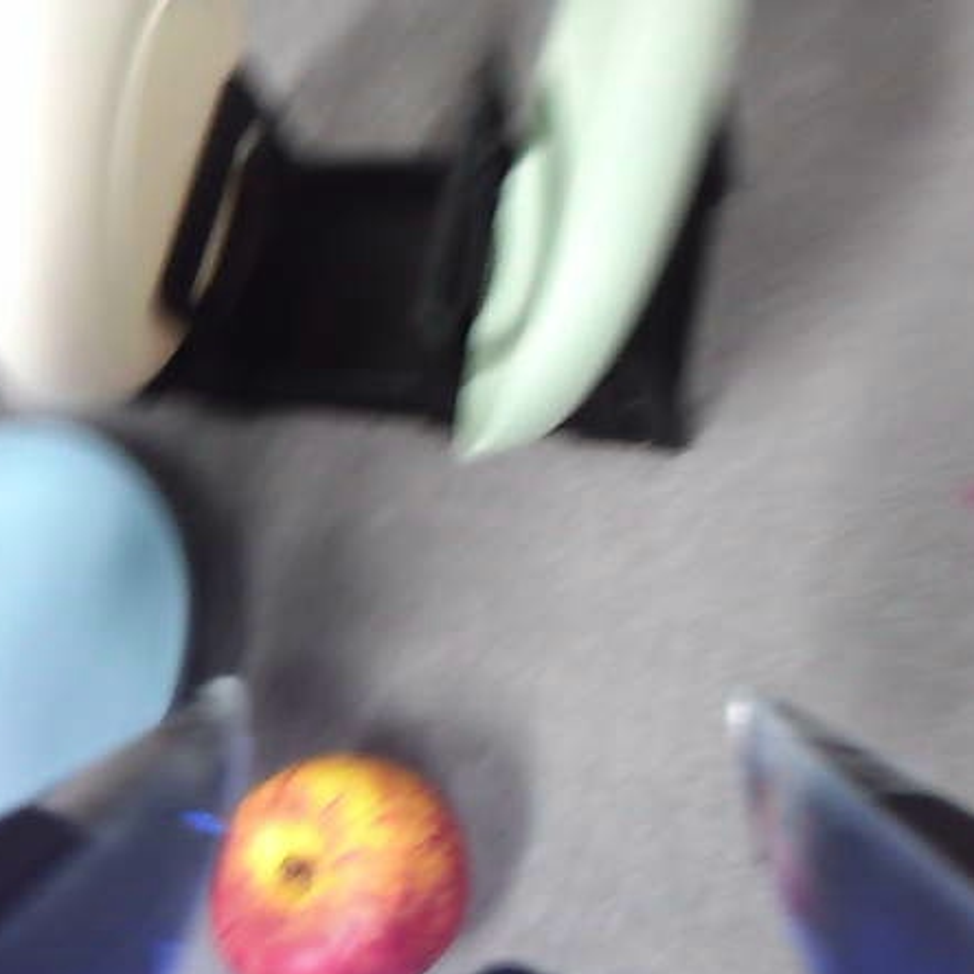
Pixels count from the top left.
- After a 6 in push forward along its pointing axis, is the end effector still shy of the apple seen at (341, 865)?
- no
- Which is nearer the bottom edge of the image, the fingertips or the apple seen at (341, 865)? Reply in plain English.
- The apple seen at (341, 865) is closer to the bottom edge than the fingertips.
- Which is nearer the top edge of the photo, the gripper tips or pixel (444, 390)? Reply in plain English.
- Pixel (444, 390) is closer to the top edge than the gripper tips.
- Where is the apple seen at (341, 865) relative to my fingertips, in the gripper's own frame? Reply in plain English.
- Using the gripper's own axes, the move from the fingertips to the apple seen at (341, 865) is 4.1 cm to the left, 11.2 cm down and 10.3 cm forward.
